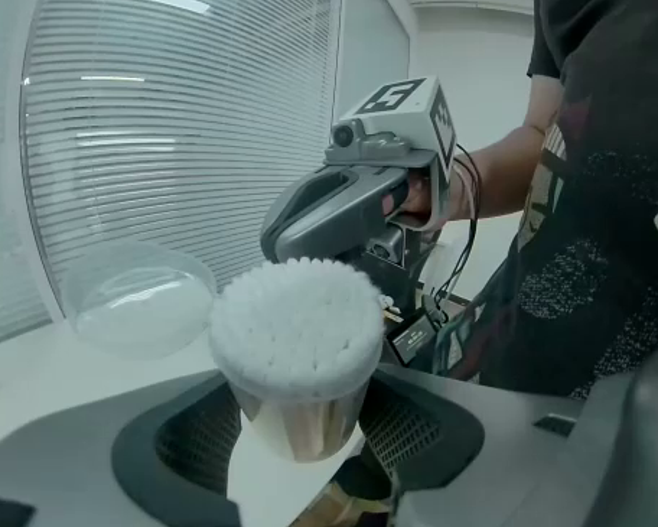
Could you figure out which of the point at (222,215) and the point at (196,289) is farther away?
point at (222,215)
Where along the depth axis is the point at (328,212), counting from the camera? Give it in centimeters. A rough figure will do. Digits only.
12
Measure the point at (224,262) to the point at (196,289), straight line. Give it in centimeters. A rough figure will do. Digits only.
19
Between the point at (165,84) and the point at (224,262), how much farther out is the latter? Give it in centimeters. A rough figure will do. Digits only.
34
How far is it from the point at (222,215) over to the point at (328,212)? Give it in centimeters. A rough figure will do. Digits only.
62
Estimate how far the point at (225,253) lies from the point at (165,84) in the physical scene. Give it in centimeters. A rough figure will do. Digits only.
54
